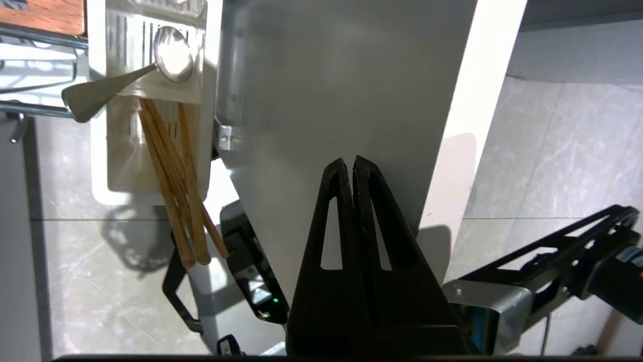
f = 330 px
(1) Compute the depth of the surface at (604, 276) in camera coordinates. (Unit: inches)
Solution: 13.6 in
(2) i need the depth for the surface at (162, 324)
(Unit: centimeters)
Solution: 93.4 cm
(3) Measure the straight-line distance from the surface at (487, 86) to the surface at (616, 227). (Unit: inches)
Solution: 16.1 in
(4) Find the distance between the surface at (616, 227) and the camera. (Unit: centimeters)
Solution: 37.3 cm
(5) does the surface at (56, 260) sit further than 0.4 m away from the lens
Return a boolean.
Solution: True
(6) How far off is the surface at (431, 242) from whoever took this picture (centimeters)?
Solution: 11.3 cm
